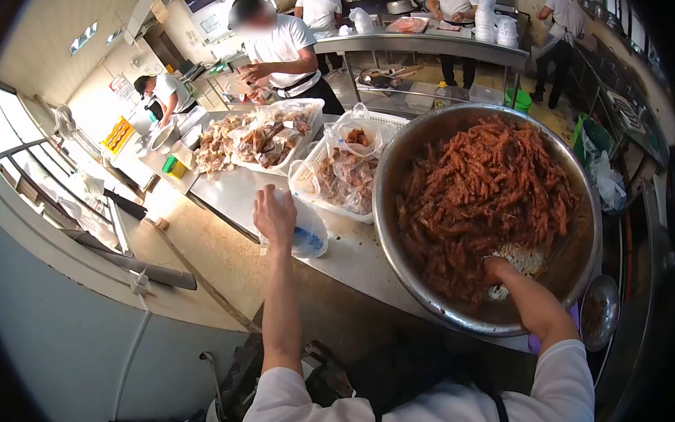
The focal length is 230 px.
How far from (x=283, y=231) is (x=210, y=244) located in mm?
2005

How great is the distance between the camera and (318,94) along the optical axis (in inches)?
49.58

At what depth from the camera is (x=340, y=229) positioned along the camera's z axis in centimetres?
79.9

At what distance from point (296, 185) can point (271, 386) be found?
604 millimetres

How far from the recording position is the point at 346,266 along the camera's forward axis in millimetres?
727

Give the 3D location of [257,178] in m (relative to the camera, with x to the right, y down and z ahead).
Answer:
(-0.391, -0.157, 1.086)

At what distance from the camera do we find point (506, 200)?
1.668ft

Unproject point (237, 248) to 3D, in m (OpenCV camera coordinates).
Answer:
(-0.896, 0.343, 1.946)

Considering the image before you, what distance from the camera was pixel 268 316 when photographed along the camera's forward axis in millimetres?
408

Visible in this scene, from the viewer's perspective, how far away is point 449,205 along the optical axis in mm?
586

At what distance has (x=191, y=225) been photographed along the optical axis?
230.8 cm

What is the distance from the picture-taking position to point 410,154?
0.680m

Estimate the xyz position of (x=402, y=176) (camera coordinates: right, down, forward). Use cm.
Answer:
(19.3, -10.1, 66.3)

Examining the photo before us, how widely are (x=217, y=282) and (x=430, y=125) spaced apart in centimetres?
204.3

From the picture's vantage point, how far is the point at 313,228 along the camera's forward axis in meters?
0.617

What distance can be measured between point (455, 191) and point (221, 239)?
2.077 metres
